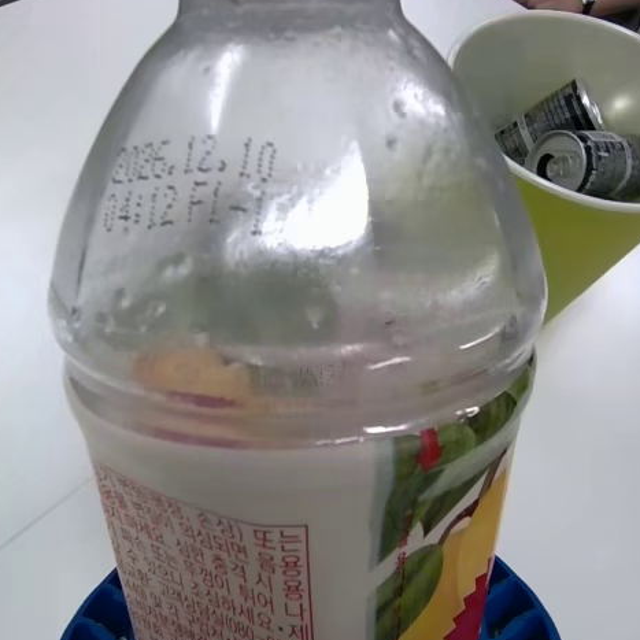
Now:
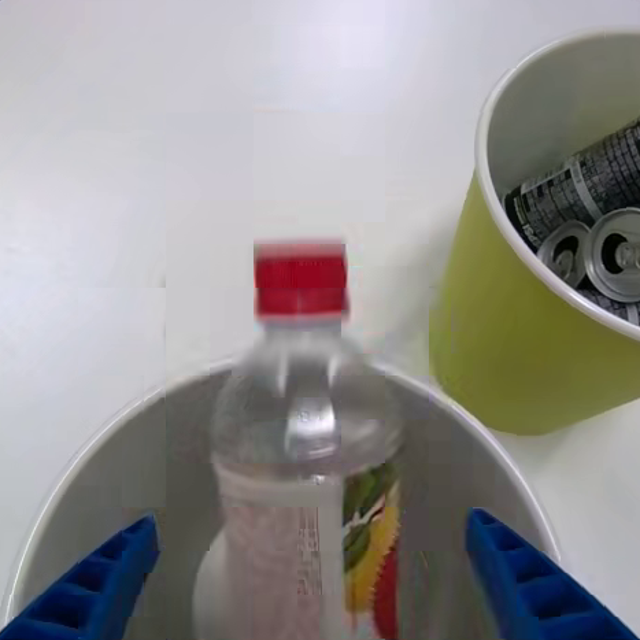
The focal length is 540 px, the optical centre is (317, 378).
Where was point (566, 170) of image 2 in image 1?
[514, 122]
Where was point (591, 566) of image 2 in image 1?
[530, 454]
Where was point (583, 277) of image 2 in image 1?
hidden
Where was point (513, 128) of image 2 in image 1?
[474, 80]
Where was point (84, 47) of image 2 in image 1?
[124, 30]
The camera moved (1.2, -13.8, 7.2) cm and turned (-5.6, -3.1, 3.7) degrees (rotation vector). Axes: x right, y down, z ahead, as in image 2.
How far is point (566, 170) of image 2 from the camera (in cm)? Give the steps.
In image 1: (514, 122)
Lens distortion: small
Corrected for the turn = (514, 122) rotated by (5.6, 3.1, -3.7) degrees = (540, 33)
Disparity in y = 33 − 170 = -137 px
Pixels from centre = 33 − 378 = -345 px
Depth = (focal length × move down − pixels from centre × move ahead) / disparity = (540 × (-13.8) − (-345) × 7.2) / (-137) = (-7452 − (-2484)) / (-137) = -4968 / (-137) = 36.3 cm
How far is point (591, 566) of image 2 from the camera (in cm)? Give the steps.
In image 1: (530, 454)
Lens distortion: small
Corrected for the turn = (530, 454) rotated by (5.6, 3.1, -3.7) degrees = (566, 387)
Disparity in y = 387 − 566 = -179 px
Pixels from centre = 387 − 378 = 9 px
Depth = (focal length × move down − pixels from centre × move ahead) / disparity = (540 × (-13.8) − 9 × 7.2) / (-179) = (-7452 − 64.8) / (-179) = -7516.8 / (-179) = 42.0 cm
